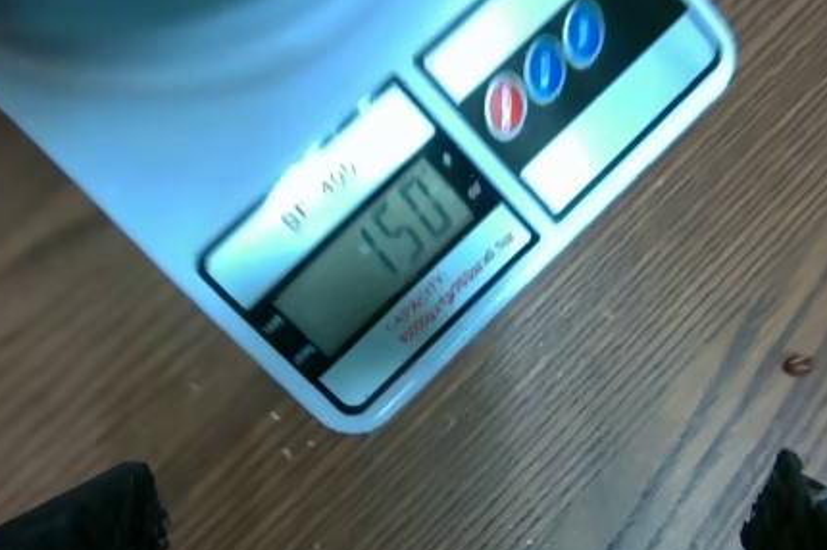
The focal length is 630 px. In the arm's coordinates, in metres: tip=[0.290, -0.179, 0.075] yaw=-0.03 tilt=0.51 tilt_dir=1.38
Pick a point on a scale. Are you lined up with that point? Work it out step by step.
Scale: at (352, 160)
Spot straight below the gripper: (438, 411)
Error right in the picture ~ -0.023 m
Error up in the picture ~ 0.065 m
Picture right, in the arm's axes = (cos(yaw), sin(yaw)) = (cos(-0.03), sin(-0.03)) = (1.000, -0.030)
Picture up, in the arm's axes = (-sin(yaw), cos(yaw)) = (0.030, 1.000)
Move = error right * picture right + error up * picture up = -0.023 * (1.000, -0.030) + 0.065 * (0.030, 1.000) = (-0.021, 0.066) m
Goal = tip + move = (0.290, -0.179) + (-0.021, 0.066) = (0.269, -0.113) m
Length of the move = sqrt((-0.021)**2 + 0.066**2) = 0.069 m
Lined up (within 0.02 m)? 0.069 >= 0.02, so no
